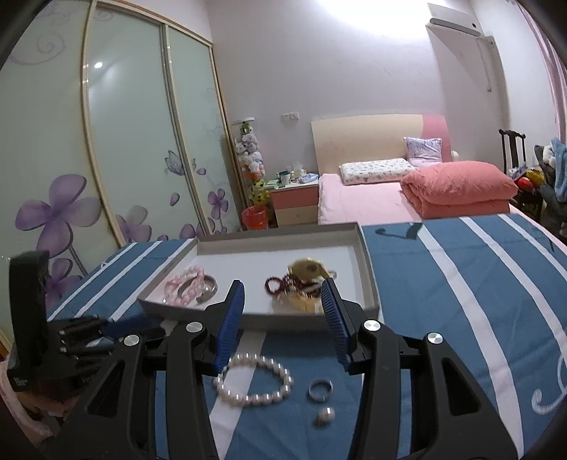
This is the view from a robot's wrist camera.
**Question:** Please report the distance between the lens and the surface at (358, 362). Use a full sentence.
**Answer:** Measured from the camera, the surface at (358, 362) is 64 millimetres away.

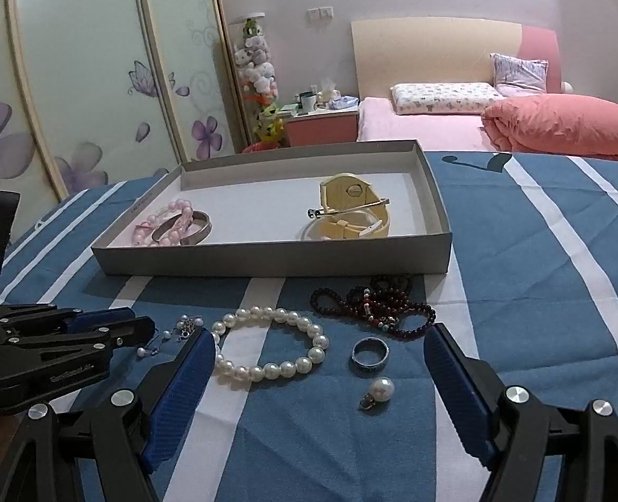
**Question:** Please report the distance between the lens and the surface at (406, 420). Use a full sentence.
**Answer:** Measured from the camera, the surface at (406, 420) is 144 millimetres away.

